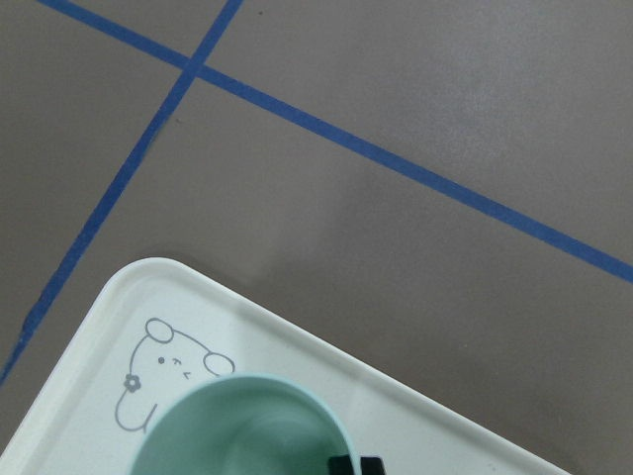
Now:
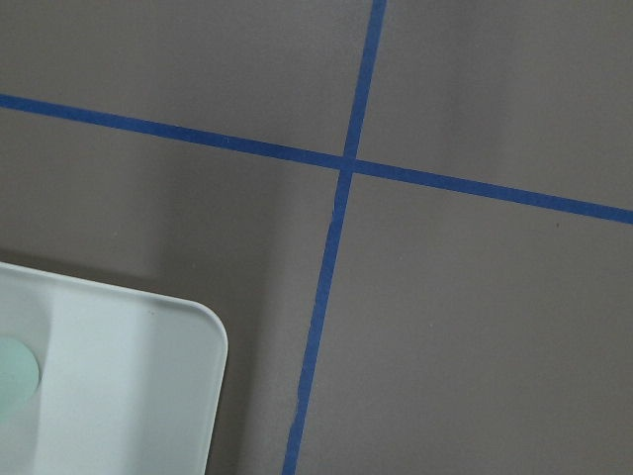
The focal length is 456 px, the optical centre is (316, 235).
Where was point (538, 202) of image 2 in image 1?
out of view
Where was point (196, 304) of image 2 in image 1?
out of view
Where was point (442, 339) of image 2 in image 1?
out of view
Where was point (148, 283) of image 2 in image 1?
[504, 426]
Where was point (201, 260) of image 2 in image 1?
[583, 417]
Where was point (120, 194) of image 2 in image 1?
[495, 297]
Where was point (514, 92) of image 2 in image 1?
out of view
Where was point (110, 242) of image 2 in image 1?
[466, 355]
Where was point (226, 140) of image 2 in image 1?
out of view
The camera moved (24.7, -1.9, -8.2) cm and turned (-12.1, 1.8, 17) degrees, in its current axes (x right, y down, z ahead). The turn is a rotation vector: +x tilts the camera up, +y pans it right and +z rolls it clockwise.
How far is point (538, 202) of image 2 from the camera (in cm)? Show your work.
Same point in image 1: out of view, so can't triangulate
Depth by eye ≈ 34.8 cm
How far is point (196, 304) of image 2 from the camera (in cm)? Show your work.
Same point in image 1: out of view, so can't triangulate
Depth by eye ≈ 34.5 cm
